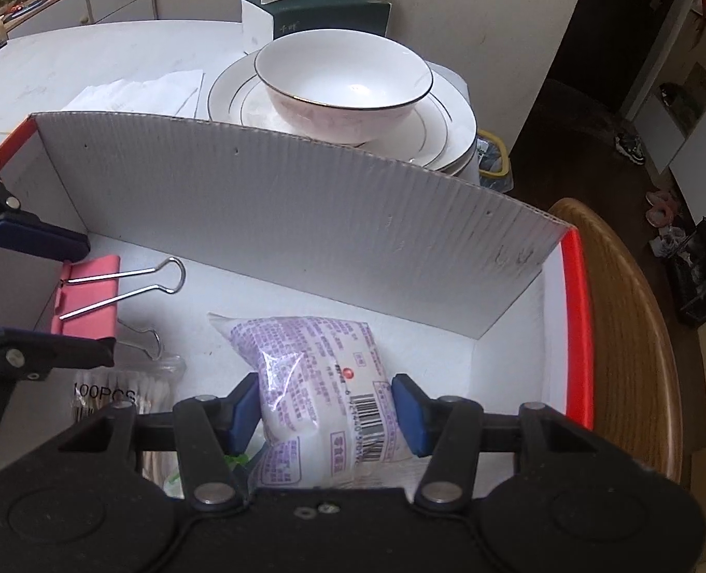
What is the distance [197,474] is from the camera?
0.059 meters

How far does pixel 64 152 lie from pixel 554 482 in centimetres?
25.3

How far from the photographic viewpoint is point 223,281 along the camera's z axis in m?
0.227

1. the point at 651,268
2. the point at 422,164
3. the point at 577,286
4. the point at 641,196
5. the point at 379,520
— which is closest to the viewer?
the point at 379,520

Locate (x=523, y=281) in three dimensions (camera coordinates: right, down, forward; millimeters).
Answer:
(82, -3, 172)

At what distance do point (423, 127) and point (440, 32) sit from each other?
0.921 meters

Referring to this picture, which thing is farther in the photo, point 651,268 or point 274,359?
point 651,268

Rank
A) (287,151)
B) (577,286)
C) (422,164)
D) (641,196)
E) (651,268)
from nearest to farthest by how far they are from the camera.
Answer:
(577,286), (287,151), (422,164), (651,268), (641,196)

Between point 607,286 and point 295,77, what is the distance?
290 mm

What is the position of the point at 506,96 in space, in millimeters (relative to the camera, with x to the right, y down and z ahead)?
(487, -592, 1036)

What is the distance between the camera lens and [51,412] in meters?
0.164

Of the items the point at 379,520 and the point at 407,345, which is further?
the point at 407,345

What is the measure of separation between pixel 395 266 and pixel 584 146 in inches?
88.91

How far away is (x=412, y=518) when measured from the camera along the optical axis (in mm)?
50

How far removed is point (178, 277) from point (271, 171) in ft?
0.354

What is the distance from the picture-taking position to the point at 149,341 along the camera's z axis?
200 mm

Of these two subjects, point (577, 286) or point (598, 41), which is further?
point (598, 41)

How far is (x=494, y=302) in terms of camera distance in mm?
192

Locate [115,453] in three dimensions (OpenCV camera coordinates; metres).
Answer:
(-0.047, 0.034, 0.062)

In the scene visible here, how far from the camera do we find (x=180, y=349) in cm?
20.0

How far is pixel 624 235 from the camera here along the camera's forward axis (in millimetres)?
1498

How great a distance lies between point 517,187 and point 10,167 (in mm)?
1680

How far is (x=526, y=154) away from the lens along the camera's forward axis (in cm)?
166.4
